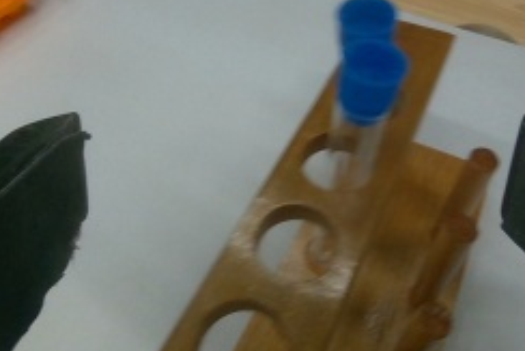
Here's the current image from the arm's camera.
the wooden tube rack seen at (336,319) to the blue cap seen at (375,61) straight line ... 65 millimeters.
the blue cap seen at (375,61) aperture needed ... 14 millimeters.
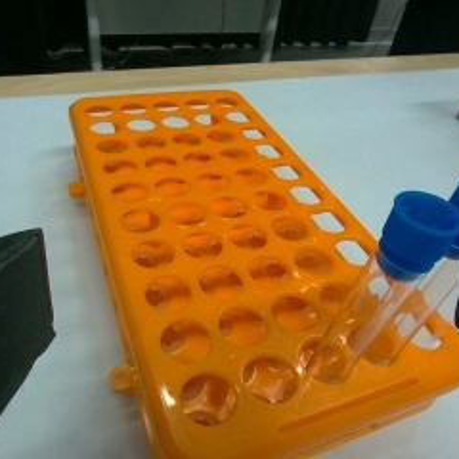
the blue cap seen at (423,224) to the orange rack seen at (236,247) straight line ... 96 millimeters.
